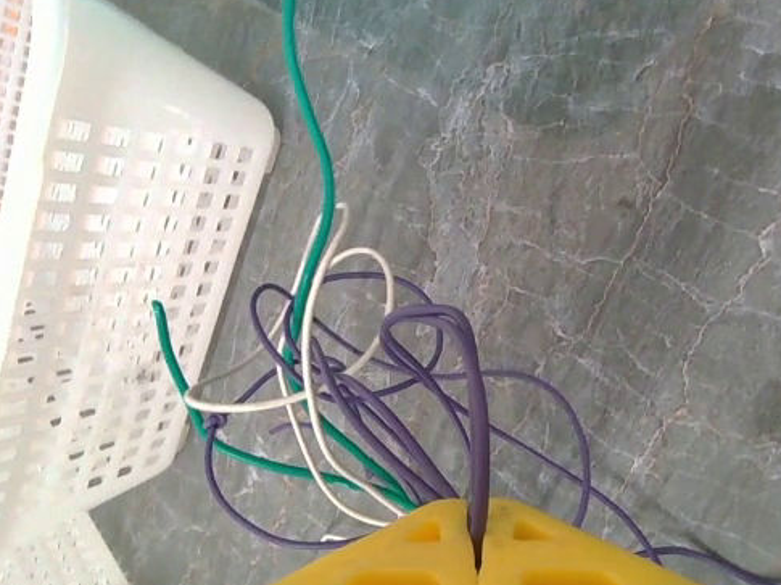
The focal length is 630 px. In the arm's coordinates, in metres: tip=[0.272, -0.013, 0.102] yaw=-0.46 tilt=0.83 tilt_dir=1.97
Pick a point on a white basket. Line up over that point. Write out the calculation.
White basket: pixel (129, 158)
Where the gripper would land: (705, 442)
Offset right in the image ≈ -0.162 m
Offset up in the image ≈ 0.087 m
Image right, in the arm's axes = (cos(yaw), sin(yaw)) = (cos(-0.46), sin(-0.46)) = (0.896, -0.444)
Image up, in the arm's axes = (-sin(yaw), cos(yaw)) = (0.444, 0.896)
Move = offset right * image right + offset up * image up = -0.162 * (0.896, -0.444) + 0.087 * (0.444, 0.896) = (-0.107, 0.150) m
Goal = tip + move = (0.272, -0.013) + (-0.107, 0.150) = (0.165, 0.137) m
Distance to move = sqrt((-0.107)^2 + 0.150^2) = 0.184 m
Lined up to begin with (within 0.02 m)? 0.184 >= 0.02, so no
